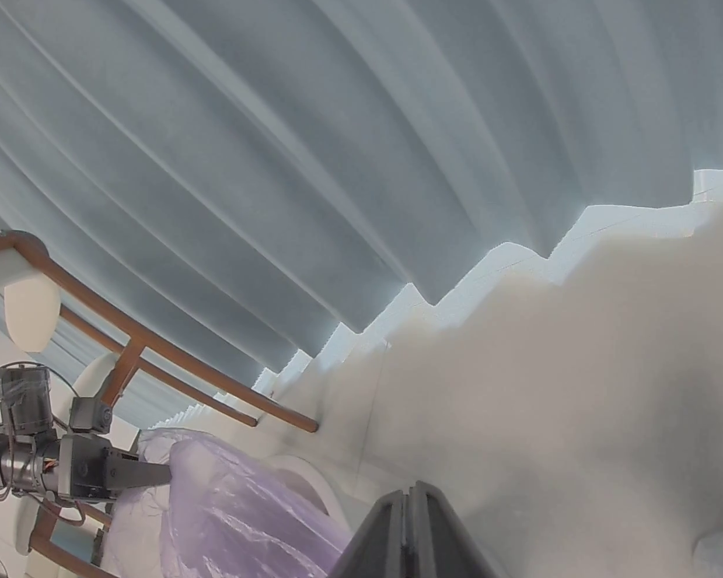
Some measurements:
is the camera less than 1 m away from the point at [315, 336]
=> yep
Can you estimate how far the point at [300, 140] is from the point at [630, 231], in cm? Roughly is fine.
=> approximately 50 cm
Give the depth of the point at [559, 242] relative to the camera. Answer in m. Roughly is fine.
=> approximately 0.41 m
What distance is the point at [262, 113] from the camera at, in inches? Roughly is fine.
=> approximately 15 in
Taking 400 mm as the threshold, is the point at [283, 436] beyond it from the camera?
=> yep
